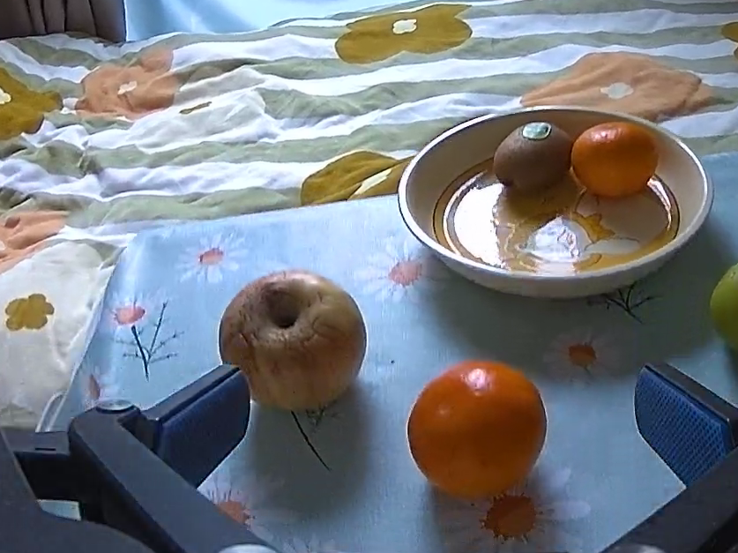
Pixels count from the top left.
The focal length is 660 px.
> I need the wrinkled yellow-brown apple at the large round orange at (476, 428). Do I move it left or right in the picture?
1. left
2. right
2.
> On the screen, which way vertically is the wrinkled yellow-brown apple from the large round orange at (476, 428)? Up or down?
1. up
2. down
1.
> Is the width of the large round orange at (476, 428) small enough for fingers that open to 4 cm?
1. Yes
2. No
2.
